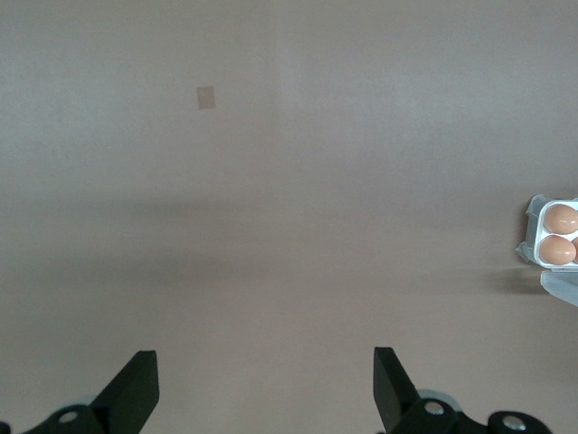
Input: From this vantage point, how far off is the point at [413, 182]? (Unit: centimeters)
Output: 53.2
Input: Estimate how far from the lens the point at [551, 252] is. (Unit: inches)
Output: 20.0
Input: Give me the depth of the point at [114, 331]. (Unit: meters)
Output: 0.573
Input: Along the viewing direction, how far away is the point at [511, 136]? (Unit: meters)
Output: 0.521
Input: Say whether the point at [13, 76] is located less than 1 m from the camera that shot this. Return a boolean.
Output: true
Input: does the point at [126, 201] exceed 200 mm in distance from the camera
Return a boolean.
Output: true
